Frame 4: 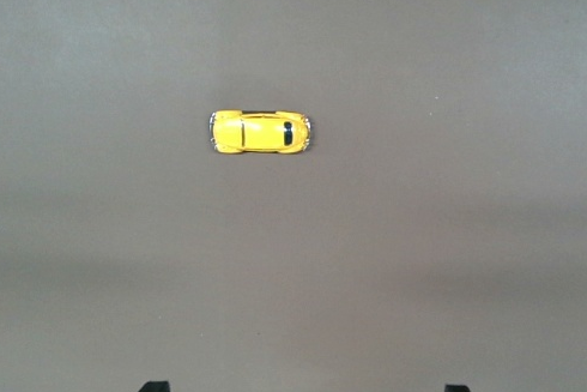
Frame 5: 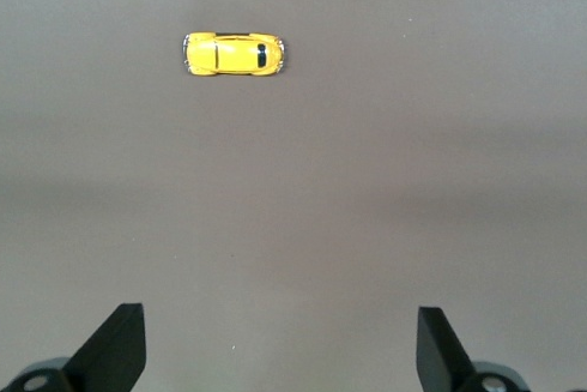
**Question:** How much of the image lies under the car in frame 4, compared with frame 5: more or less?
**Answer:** less

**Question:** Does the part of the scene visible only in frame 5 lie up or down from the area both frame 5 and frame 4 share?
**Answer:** down

